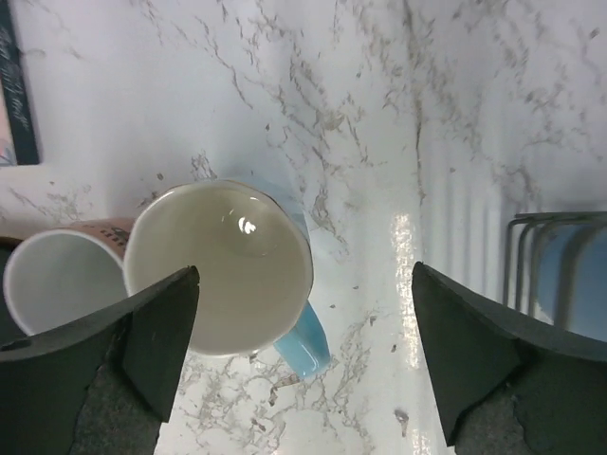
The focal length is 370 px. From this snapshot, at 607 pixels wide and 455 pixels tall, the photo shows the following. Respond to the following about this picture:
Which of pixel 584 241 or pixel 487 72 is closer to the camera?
pixel 584 241

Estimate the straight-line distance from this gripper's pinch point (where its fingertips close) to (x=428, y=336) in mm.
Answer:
51

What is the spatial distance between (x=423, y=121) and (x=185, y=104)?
0.539 ft

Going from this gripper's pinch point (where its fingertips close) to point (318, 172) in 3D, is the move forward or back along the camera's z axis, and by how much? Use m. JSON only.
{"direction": "forward", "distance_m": 0.114}

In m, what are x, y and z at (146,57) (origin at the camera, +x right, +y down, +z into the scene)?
(-0.110, -0.116, 0.249)

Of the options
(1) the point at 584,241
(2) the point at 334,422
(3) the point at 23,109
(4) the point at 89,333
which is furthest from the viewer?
(2) the point at 334,422

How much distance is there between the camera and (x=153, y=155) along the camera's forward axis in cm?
26.2

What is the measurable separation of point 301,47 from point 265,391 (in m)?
0.26

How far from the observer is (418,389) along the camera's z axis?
29.6 cm

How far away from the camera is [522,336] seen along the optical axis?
7.8cm

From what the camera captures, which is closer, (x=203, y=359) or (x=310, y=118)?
(x=310, y=118)

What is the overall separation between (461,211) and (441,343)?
17.3 cm

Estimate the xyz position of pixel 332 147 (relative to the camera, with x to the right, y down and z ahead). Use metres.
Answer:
(0.016, -0.057, 0.260)

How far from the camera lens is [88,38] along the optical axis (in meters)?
0.25

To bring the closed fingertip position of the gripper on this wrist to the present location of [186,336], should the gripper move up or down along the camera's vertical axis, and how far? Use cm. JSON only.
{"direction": "down", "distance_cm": 2.0}

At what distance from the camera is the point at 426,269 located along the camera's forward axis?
0.446 ft

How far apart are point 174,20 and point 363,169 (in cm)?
16.1

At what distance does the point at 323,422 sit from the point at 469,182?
0.724ft

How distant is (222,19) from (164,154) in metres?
0.10

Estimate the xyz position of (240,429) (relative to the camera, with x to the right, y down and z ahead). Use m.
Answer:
(-0.057, 0.166, 0.305)

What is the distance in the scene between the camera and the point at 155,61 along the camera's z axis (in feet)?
0.82

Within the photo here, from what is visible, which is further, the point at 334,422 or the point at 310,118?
the point at 334,422

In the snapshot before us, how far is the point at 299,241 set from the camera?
15.9 cm

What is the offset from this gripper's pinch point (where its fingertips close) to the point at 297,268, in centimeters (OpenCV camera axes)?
(-0.4, -0.1, 1.8)

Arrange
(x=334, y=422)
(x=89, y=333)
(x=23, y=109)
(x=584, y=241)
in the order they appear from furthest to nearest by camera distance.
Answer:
1. (x=334, y=422)
2. (x=23, y=109)
3. (x=584, y=241)
4. (x=89, y=333)

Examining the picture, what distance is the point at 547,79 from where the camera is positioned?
0.818ft

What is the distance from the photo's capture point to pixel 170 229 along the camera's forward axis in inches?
6.79
